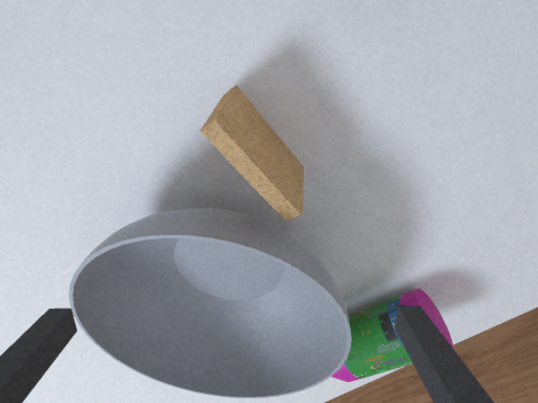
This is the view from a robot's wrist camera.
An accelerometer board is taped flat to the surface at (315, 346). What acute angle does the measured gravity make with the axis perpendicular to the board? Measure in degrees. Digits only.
68
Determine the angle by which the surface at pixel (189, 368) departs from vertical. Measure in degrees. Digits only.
12
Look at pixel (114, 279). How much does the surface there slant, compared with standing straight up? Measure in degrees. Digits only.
32
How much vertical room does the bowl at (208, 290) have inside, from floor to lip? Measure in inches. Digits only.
3
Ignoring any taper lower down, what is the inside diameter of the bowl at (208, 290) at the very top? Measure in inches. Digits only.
8
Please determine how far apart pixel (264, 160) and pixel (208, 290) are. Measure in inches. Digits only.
7
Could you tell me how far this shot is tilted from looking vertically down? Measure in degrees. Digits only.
37
